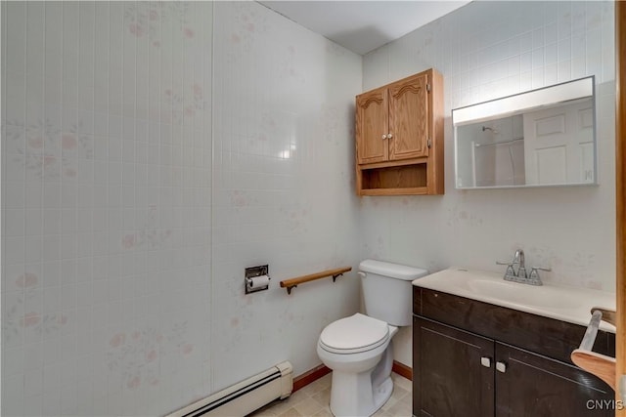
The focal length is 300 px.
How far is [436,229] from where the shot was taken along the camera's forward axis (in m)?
1.98

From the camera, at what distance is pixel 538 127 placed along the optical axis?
154 centimetres

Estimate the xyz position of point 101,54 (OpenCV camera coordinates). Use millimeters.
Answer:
(-911, -665, 1312)

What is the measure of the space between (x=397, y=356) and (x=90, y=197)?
212cm

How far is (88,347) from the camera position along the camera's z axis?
4.24 ft

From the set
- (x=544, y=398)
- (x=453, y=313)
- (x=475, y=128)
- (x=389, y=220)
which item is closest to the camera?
(x=544, y=398)

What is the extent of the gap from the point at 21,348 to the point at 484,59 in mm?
2587

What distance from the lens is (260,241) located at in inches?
72.5

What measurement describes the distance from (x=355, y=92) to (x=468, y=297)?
169cm

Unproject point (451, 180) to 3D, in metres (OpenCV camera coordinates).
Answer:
(0.86, -0.18, 1.90)

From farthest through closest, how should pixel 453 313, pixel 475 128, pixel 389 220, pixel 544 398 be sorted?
pixel 389 220
pixel 475 128
pixel 453 313
pixel 544 398

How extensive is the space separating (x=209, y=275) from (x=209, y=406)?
660 mm

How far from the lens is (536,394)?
1.23m

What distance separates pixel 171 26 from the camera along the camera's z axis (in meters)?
1.50

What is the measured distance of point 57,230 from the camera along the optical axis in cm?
122

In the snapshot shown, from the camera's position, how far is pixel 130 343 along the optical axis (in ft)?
4.57

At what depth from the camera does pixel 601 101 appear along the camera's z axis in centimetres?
139

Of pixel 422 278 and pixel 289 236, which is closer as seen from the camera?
pixel 422 278

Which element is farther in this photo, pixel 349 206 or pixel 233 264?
pixel 349 206

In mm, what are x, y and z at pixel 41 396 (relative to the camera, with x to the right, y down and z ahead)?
(-1063, 739, 1194)

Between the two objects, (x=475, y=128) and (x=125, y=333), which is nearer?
(x=125, y=333)

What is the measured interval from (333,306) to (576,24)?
2109mm

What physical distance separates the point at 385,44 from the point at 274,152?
123 centimetres
